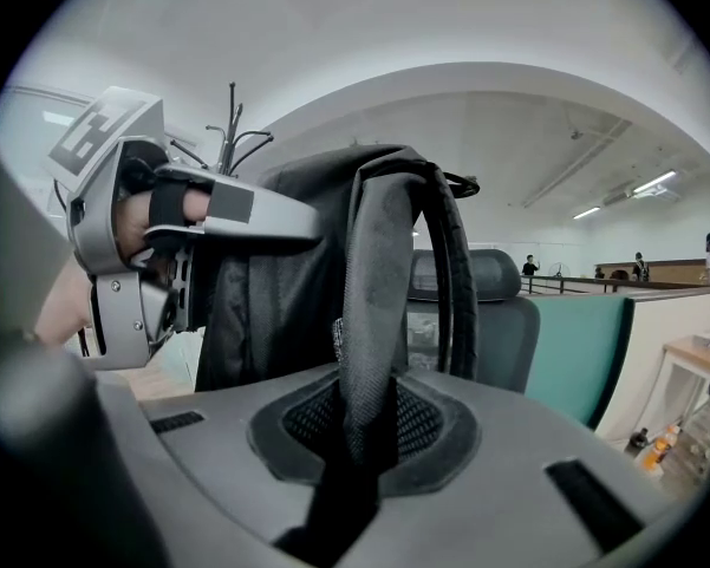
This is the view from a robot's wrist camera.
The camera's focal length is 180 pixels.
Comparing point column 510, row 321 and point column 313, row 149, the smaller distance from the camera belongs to point column 510, row 321.
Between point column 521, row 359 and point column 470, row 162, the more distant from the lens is point column 470, row 162.
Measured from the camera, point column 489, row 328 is 0.41 meters away.
